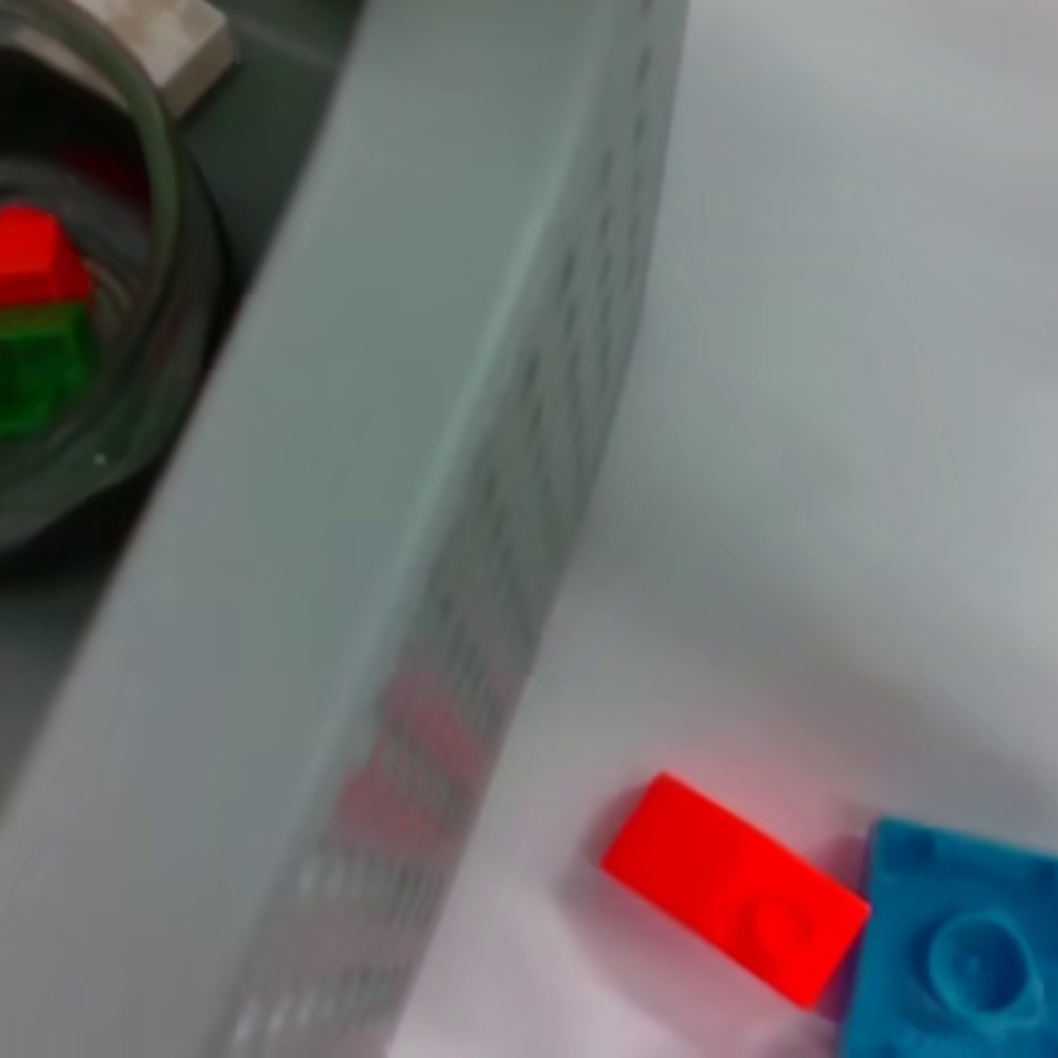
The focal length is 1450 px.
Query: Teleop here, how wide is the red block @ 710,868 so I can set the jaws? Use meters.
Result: My estimate is 0.015 m.
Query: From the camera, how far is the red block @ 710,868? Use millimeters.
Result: The depth is 189 mm.
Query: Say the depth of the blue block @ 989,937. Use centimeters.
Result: About 19.1 cm from the camera.
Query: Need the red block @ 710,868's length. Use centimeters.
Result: 3.2 cm, roughly.
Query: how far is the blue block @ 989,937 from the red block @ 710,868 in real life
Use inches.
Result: 1.5 in
